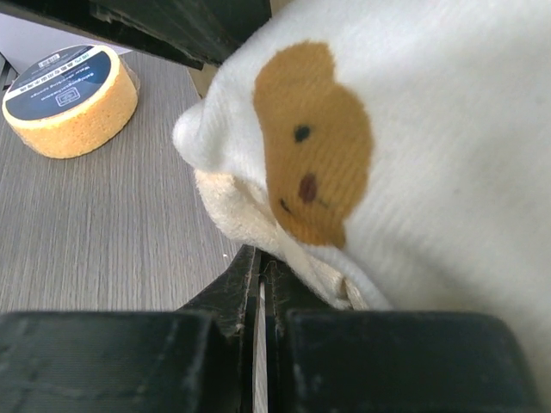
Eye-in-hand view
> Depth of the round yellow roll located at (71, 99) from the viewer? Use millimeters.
295 mm
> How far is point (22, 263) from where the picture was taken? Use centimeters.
26 cm
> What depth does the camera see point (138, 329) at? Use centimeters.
3 cm
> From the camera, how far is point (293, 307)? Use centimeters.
8 cm
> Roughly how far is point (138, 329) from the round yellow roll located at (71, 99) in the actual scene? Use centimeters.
32 cm
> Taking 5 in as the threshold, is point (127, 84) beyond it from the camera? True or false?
true
